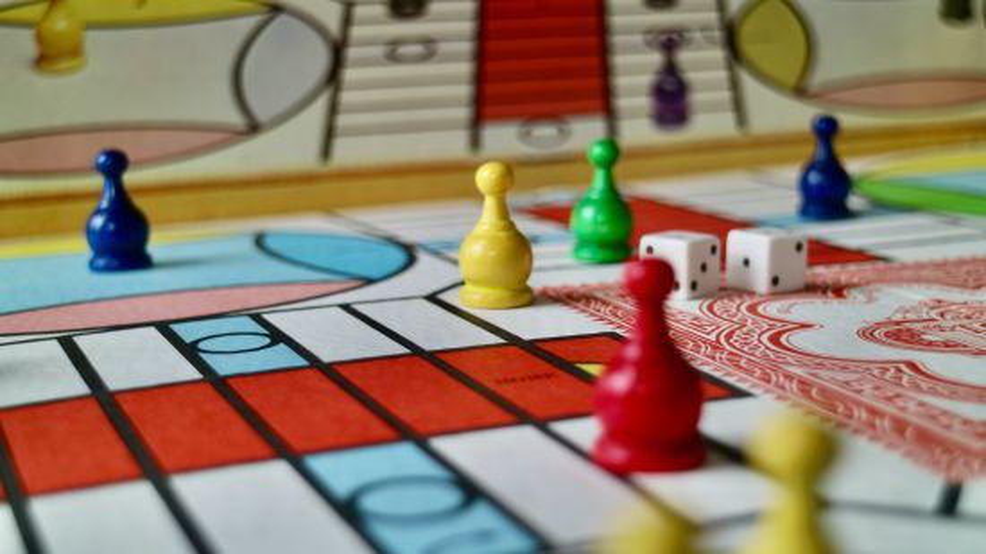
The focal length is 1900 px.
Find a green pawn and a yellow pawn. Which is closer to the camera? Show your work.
Green pawn: pixel (601, 212), depth ≈ 35.6 cm
Yellow pawn: pixel (495, 248), depth ≈ 32.0 cm
Compare the depths: 32.0 < 35.6
Answer: yellow pawn
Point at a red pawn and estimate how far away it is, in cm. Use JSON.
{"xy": [649, 388], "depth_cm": 24.1}
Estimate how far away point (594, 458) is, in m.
0.245
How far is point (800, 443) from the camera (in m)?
0.207
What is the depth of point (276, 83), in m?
0.442
